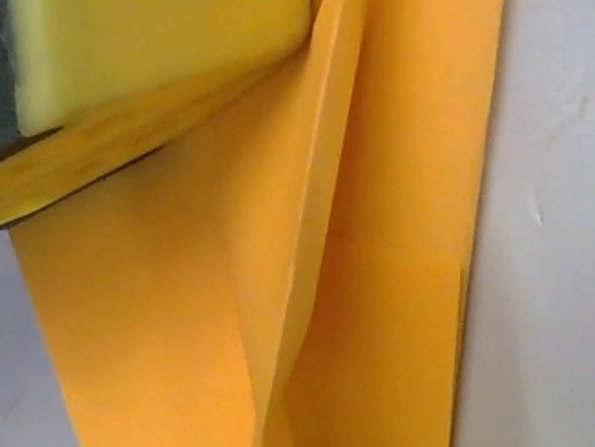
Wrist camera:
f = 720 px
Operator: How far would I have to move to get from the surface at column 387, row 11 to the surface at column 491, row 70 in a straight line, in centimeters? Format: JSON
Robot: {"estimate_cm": 1.5}
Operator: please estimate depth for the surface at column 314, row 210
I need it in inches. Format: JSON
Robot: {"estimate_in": 3.6}
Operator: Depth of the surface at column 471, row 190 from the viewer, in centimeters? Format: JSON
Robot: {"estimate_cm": 8.1}
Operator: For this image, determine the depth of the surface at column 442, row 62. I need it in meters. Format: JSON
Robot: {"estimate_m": 0.083}
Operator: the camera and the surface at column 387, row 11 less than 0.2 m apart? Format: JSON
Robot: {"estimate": true}
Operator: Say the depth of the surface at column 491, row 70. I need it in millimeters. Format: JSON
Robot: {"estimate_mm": 80}
